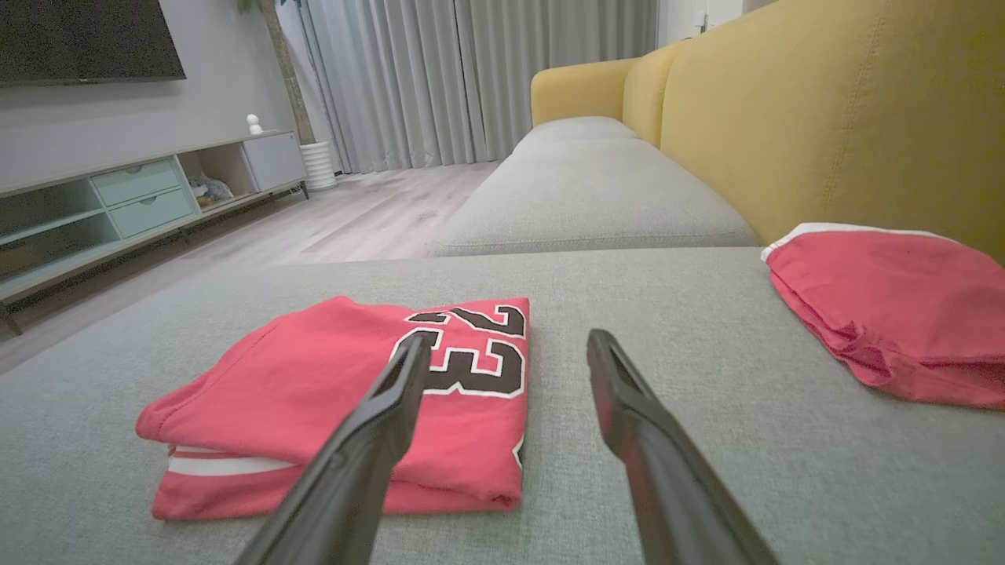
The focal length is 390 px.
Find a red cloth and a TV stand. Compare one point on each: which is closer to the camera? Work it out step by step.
Red cloth: at (246, 422), depth ~ 21.9 cm
TV stand: at (82, 216), depth ~ 155.4 cm
Comparison: 21.9 < 155.4
Answer: red cloth
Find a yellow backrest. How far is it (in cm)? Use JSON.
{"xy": [835, 99], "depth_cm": 46.3}
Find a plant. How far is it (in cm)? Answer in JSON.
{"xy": [280, 56], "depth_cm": 292.7}
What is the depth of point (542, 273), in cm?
39.6
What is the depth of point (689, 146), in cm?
104.8
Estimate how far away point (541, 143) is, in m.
1.470
